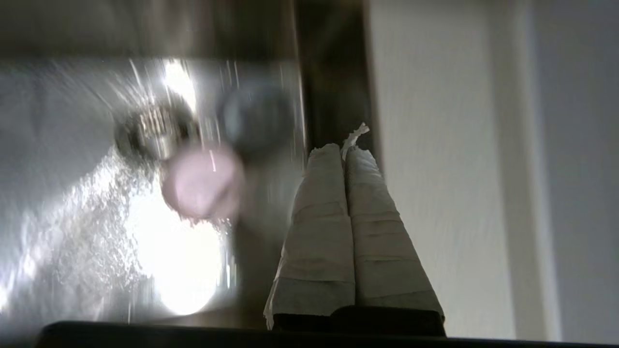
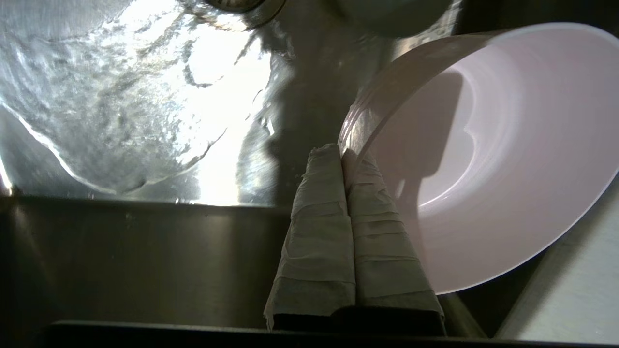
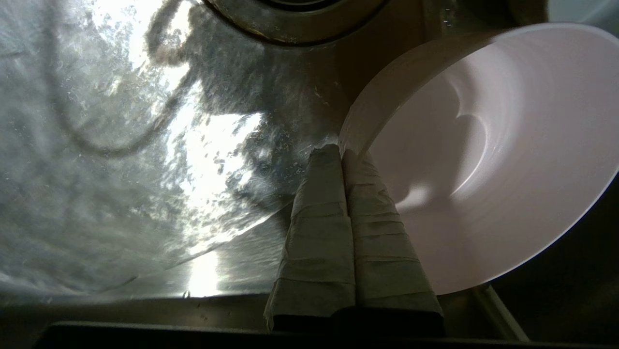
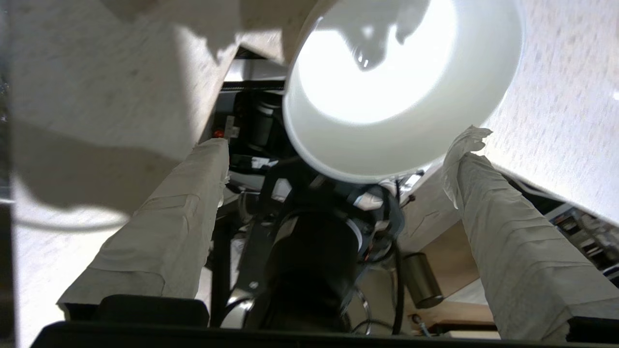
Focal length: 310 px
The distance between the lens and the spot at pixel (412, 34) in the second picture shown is 33.2 cm.
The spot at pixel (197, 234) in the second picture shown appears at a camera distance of 36.6 cm.
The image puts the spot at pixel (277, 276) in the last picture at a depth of 27.2 cm.
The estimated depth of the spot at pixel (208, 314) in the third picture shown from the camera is 27.3 cm.
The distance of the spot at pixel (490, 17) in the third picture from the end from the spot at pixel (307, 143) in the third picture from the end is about 23.5 cm.
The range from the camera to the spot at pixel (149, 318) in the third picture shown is 26.8 cm.
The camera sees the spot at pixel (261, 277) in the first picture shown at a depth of 49.0 cm.
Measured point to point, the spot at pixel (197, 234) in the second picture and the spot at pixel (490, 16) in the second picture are 39.4 cm apart.
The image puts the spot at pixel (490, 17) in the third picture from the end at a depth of 31.3 cm.
